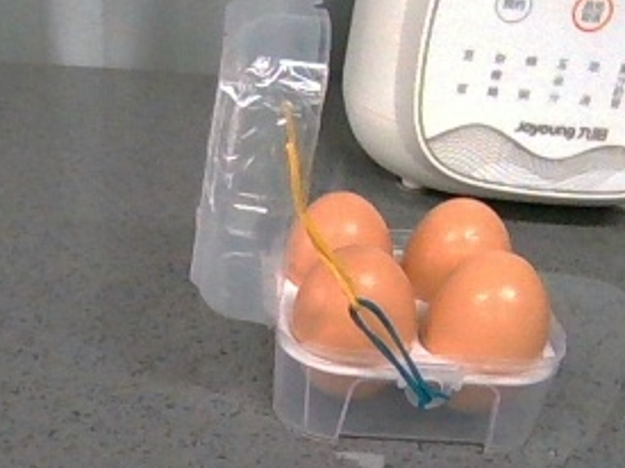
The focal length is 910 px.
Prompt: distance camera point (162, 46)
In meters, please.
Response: 0.749 m.

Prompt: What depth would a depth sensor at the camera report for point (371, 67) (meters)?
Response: 0.527 m.

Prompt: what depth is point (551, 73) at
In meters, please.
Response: 0.478 m.

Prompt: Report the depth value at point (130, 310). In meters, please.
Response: 0.386 m.

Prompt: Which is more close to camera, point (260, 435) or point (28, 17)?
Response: Point (260, 435).

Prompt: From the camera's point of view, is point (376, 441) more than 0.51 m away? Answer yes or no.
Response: No.

